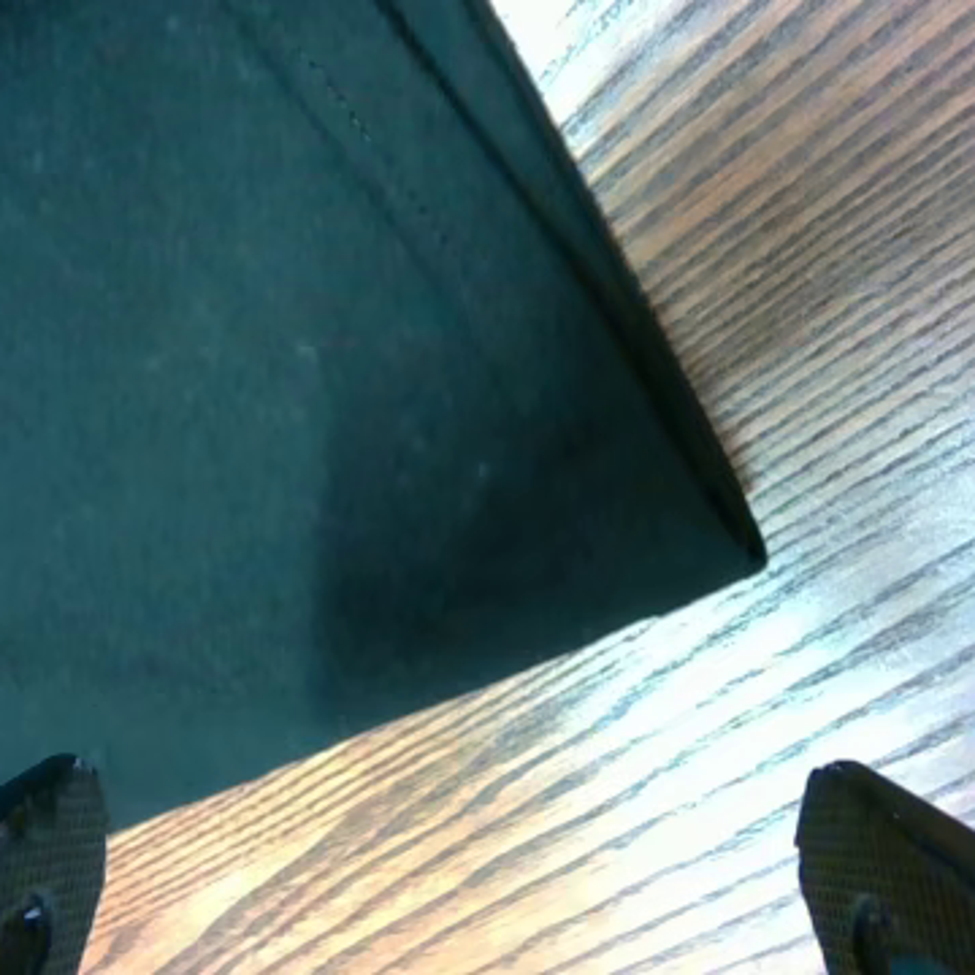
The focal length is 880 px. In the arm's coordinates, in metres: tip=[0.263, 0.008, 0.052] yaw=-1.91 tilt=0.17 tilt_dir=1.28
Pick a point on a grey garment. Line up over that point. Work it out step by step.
Grey garment: pixel (147, 448)
Spot straight below the gripper: (513, 535)
Error right in the picture ~ -0.066 m
Error up in the picture ~ 0.012 m
Picture right, in the arm's axes = (cos(yaw), sin(yaw)) = (cos(-1.91), sin(-1.91)) = (-0.333, -0.943)
Picture up, in the arm's axes = (-sin(yaw), cos(yaw)) = (0.943, -0.333)
Move = error right * picture right + error up * picture up = -0.066 * (-0.333, -0.943) + 0.012 * (0.943, -0.333) = (0.033, 0.058) m
New position = tip + move = (0.263, 0.008) + (0.033, 0.058) = (0.296, 0.066) m
Distance to move = sqrt(0.033**2 + 0.058**2) = 0.067 m
Lined up before the move (within 0.02 m)? 0.067 >= 0.02, so no
